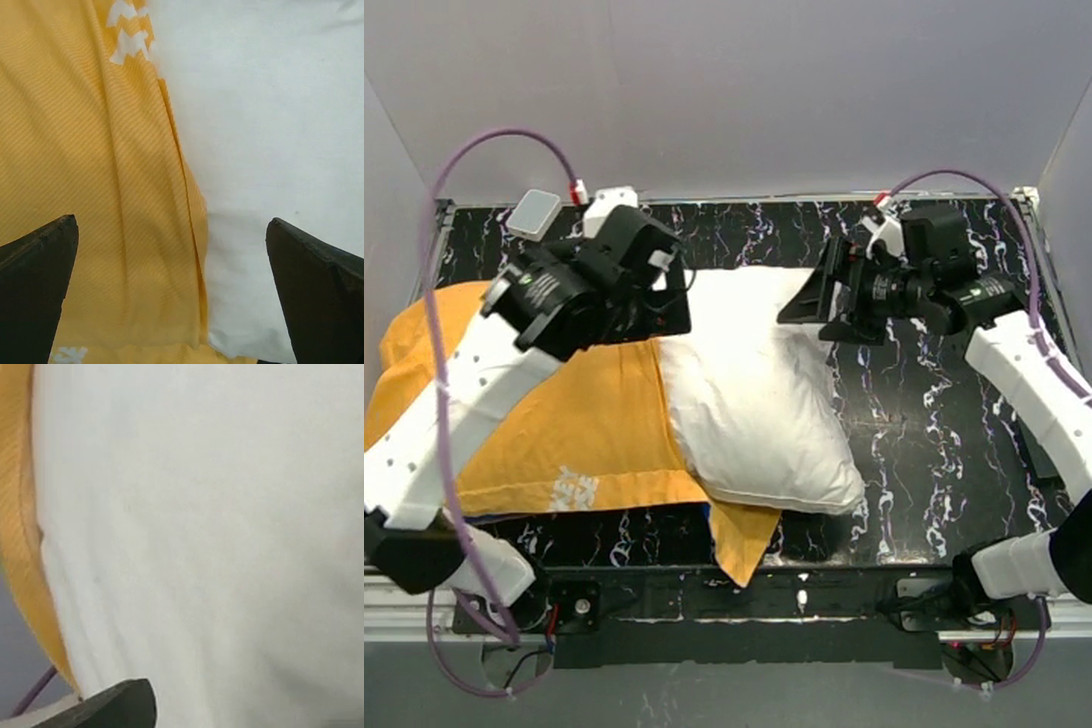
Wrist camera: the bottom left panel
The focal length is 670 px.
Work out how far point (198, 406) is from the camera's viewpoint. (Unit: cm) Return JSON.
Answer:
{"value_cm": 19.0}
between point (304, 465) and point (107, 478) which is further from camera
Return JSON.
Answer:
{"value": "point (107, 478)"}
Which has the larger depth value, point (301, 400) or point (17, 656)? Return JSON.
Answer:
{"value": "point (17, 656)"}
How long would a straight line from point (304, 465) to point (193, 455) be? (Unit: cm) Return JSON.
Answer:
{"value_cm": 4.1}
